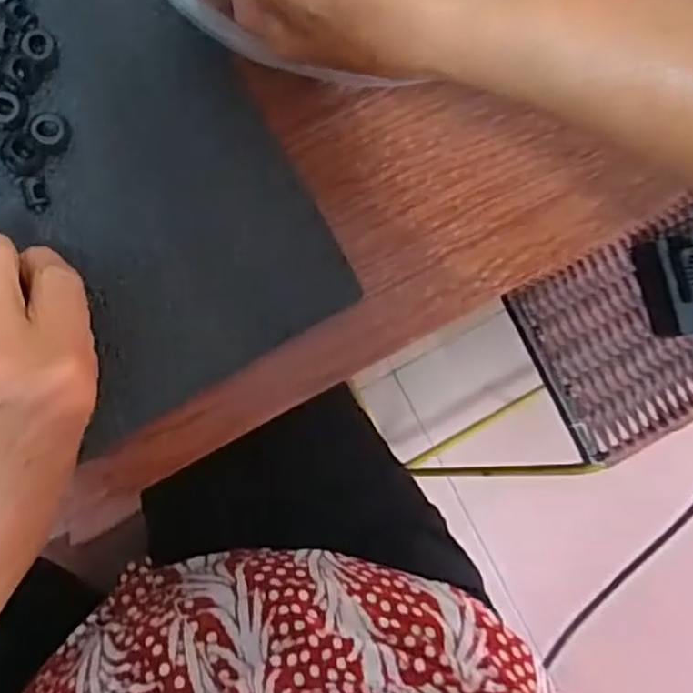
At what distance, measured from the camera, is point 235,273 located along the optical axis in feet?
0.971

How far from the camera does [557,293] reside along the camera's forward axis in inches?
24.07

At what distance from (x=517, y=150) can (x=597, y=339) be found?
0.970 ft

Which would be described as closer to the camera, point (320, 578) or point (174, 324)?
point (174, 324)

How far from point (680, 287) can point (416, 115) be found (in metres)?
0.336

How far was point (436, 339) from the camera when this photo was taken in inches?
36.10

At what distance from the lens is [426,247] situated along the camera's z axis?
1.107ft

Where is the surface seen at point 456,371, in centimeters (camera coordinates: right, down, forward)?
(12.8, 2.3, 92.6)

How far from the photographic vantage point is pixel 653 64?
220 mm

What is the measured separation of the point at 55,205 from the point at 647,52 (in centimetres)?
22.1

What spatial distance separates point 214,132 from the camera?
0.949ft

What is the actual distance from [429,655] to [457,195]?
0.216 meters

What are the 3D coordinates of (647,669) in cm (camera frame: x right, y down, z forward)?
(30.4, 33.2, 87.5)

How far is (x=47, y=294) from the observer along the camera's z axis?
0.722ft

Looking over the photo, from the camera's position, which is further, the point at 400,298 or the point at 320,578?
the point at 320,578

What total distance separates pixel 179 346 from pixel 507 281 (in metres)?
0.162

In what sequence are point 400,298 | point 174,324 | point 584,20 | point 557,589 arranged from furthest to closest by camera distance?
point 557,589
point 400,298
point 174,324
point 584,20

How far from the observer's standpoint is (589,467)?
60.2 centimetres

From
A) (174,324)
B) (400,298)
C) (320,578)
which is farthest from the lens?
(320,578)

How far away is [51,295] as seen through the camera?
220 mm

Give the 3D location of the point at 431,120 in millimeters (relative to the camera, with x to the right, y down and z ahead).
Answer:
(40, -114, 342)

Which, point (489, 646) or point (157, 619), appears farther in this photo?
point (489, 646)

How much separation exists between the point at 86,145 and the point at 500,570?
0.806 meters
